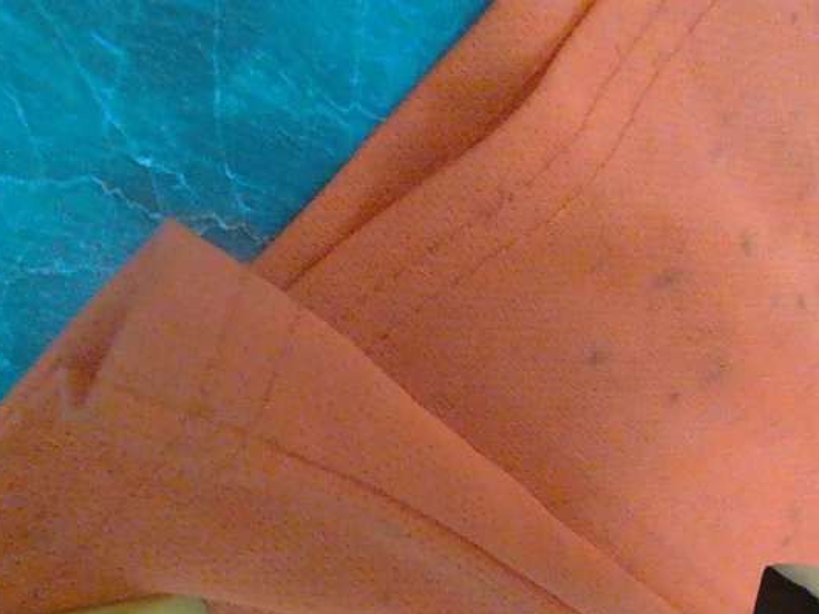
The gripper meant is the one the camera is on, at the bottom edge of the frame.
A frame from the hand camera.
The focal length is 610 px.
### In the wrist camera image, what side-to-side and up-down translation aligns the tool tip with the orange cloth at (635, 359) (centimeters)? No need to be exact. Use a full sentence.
The horizontal and vertical correction to target the orange cloth at (635, 359) is 3 cm right and 3 cm up.

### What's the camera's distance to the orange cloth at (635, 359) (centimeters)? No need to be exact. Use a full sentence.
From the viewpoint of this photo, the orange cloth at (635, 359) is 11 cm away.

